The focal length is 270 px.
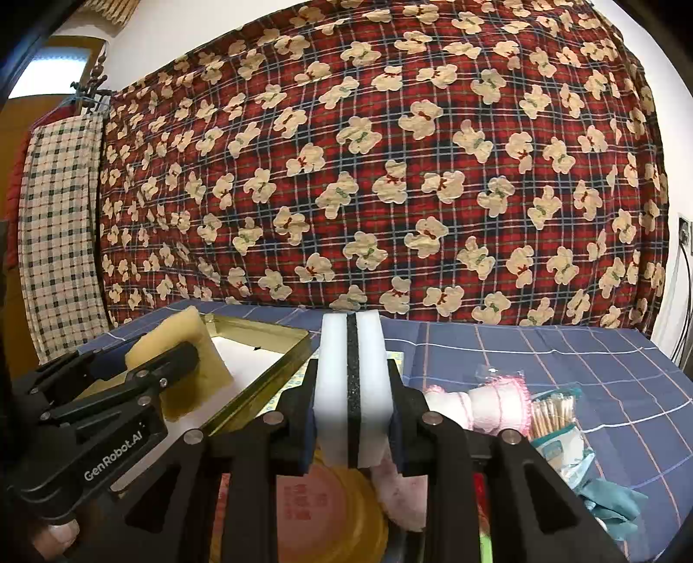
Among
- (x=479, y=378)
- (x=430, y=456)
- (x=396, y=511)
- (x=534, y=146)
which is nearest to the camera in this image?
(x=430, y=456)

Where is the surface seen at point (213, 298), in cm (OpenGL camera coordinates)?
(-34.5, 0.0, -61.5)

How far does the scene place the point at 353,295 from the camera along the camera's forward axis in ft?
1.653

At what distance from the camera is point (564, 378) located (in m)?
0.259

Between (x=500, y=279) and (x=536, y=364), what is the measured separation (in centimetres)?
18.1

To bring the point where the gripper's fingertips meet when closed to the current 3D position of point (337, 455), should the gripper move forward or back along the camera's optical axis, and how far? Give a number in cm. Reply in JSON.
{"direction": "back", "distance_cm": 3.1}

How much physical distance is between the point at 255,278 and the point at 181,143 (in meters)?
0.403

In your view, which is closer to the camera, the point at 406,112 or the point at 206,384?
the point at 206,384

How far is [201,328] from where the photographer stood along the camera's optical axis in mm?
154

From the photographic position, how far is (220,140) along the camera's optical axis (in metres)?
0.452

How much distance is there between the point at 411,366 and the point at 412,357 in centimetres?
2.2

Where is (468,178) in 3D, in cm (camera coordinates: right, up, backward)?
(19.9, 20.0, -38.2)

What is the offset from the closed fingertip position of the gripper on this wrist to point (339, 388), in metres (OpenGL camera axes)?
(-0.005, 0.005, 0.039)

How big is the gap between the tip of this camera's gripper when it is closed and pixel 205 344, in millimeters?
97

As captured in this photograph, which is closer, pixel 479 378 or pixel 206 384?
pixel 206 384

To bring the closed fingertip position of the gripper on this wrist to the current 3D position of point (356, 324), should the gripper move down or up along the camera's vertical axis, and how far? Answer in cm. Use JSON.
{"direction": "up", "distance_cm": 2.5}

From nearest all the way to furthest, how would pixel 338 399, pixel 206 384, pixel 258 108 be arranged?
1. pixel 338 399
2. pixel 206 384
3. pixel 258 108

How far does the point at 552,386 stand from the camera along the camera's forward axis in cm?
24.9

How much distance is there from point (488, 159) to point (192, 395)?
504 mm

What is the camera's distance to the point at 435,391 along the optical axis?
21.5 centimetres

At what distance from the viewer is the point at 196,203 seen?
0.510 m

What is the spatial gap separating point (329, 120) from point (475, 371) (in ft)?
1.514

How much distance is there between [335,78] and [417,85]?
162mm

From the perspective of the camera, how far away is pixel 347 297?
509mm

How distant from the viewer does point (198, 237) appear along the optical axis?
53.7 centimetres

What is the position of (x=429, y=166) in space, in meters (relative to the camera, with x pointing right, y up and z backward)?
(0.132, 0.220, -0.390)

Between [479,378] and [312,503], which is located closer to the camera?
[312,503]
